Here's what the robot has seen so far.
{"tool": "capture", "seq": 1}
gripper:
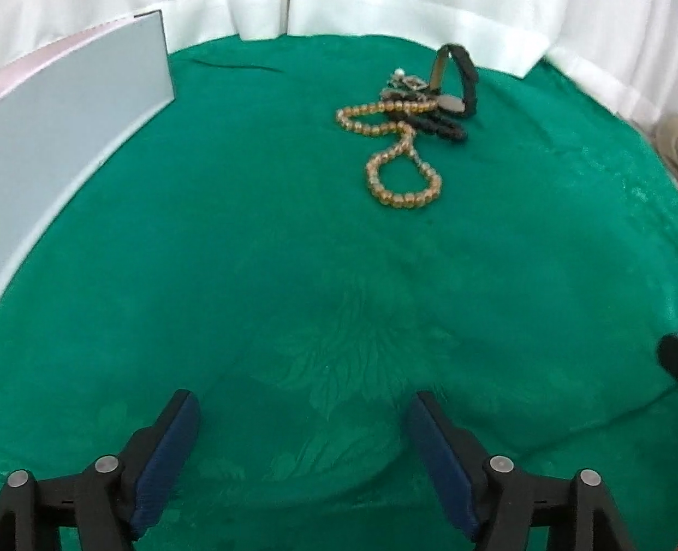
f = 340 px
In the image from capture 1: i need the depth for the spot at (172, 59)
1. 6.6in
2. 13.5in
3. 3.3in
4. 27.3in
2
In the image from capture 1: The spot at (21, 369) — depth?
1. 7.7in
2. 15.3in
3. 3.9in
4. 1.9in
3
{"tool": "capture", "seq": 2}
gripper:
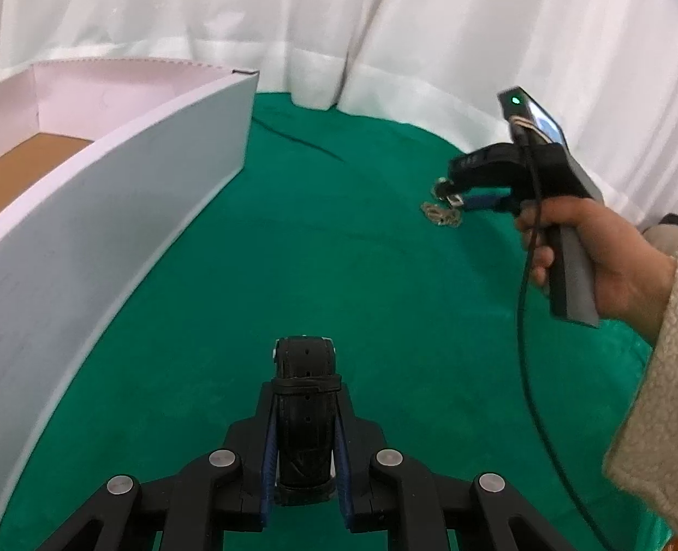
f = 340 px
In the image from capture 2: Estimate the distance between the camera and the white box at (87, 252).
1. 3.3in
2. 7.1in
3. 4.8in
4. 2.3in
3
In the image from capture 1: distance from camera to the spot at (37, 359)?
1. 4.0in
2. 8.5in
1
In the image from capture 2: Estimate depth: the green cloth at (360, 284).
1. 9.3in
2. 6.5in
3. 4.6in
1
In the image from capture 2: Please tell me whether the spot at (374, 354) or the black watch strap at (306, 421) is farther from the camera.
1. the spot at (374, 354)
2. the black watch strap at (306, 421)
1
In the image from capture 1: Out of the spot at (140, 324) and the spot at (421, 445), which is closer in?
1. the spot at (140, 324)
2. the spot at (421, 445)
2
